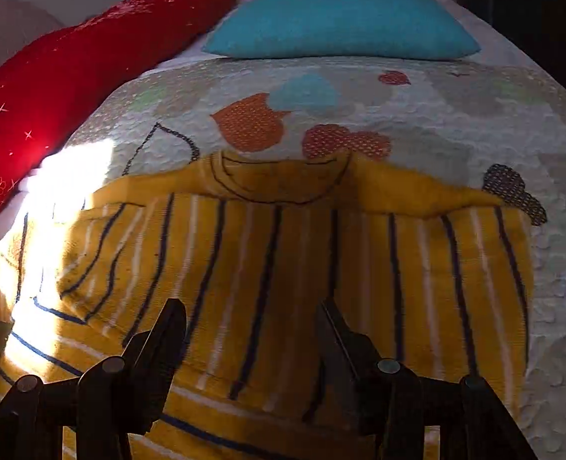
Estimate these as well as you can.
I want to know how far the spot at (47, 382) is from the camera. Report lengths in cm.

16.1 centimetres

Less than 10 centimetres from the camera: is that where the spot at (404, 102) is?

Nope

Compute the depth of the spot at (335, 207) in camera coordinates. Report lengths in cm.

22.6 centimetres

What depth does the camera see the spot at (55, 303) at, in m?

0.208 metres

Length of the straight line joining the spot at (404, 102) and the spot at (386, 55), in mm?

135 millimetres

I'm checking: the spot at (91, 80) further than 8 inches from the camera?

Yep

